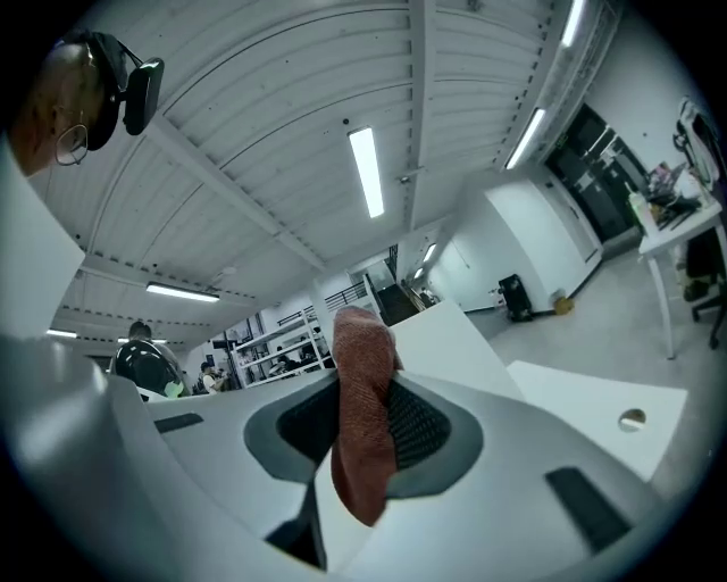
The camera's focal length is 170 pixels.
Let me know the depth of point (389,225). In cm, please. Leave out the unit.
342.0

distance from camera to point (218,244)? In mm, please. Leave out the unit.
1954

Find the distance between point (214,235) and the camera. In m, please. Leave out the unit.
1.780

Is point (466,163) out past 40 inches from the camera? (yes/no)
Yes

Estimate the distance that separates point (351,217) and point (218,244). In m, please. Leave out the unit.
2.086

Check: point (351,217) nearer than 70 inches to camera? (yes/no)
No

